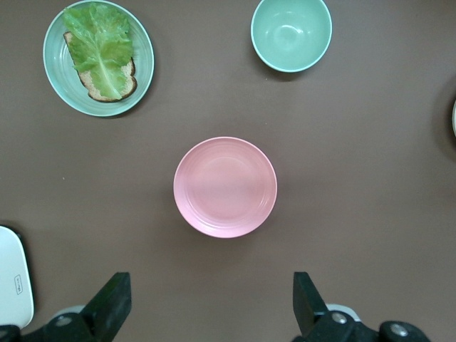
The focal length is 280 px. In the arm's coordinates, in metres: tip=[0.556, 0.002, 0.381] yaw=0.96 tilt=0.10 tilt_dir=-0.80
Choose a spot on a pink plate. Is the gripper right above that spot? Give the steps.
Pink plate: pixel (225, 182)
Going straight down, the gripper lands at: (228, 168)
Gap right in the image ≈ -0.007 m
Gap up in the image ≈ -0.027 m
Image right, in the arm's axes = (cos(yaw), sin(yaw)) = (cos(0.96), sin(0.96)) = (0.574, 0.819)
Image up, in the arm's axes = (-sin(yaw), cos(yaw)) = (-0.819, 0.574)
Move = gap right * image right + gap up * image up = -0.007 * (0.574, 0.819) + (-0.027) * (-0.819, 0.574) = (0.018, -0.021) m
Target = tip + move = (0.556, 0.002) + (0.018, -0.021) = (0.574, -0.019) m
Length of the move = sqrt(0.018^2 + (-0.021)^2) = 0.028 m
Lined up (within 0.02 m)? 0.028 >= 0.02, so no
